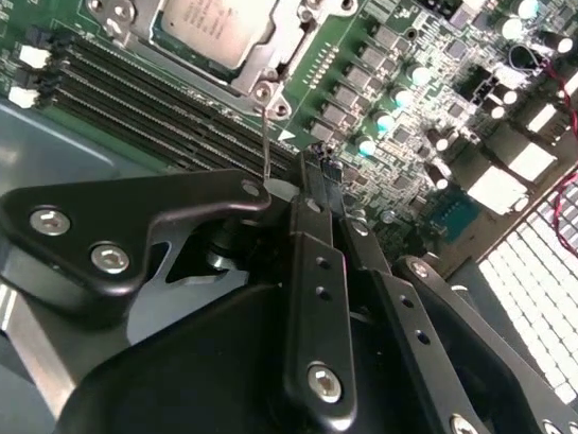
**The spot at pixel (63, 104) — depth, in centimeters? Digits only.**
19.8

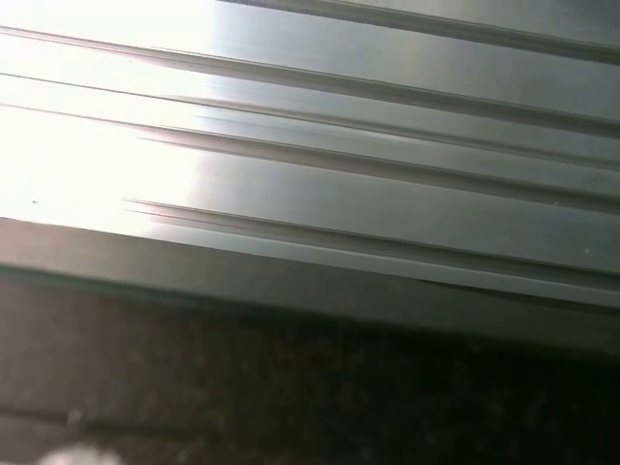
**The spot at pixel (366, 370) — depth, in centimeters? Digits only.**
17.0

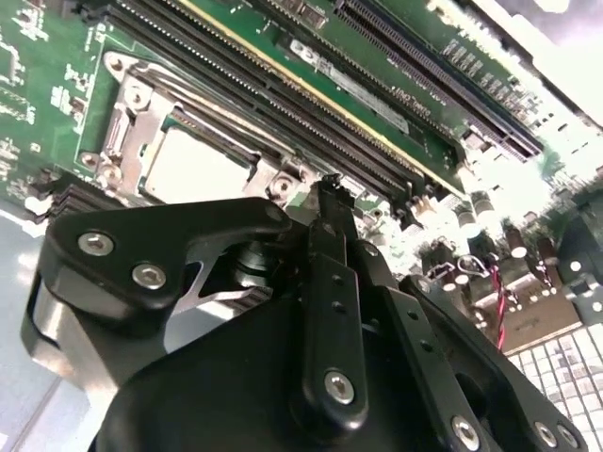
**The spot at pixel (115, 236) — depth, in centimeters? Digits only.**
7.6

